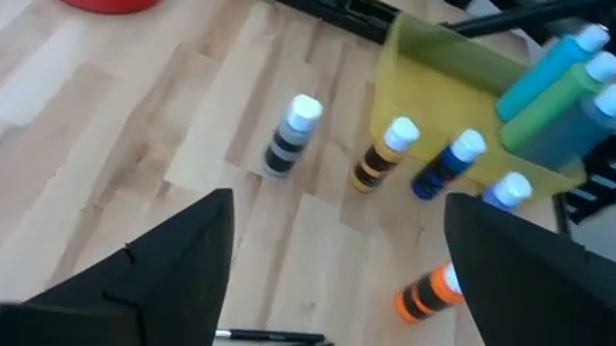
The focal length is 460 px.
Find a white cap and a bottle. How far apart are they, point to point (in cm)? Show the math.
White cap: pixel (401, 134), depth ~ 43.4 cm
Bottle: pixel (572, 51), depth ~ 55.4 cm
Offset across the image ~ 25.4 cm
Depth offset = 55.4 - 43.4 = 12.0 cm
Total distance = sqrt(offset across the image**2 + depth offset**2) = sqrt(25.4**2 + 12.0**2) = 28.1 cm
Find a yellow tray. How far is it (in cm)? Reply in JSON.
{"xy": [442, 77], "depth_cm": 66.1}
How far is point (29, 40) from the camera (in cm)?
47.6
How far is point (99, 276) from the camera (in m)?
0.066
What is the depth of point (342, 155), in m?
0.522
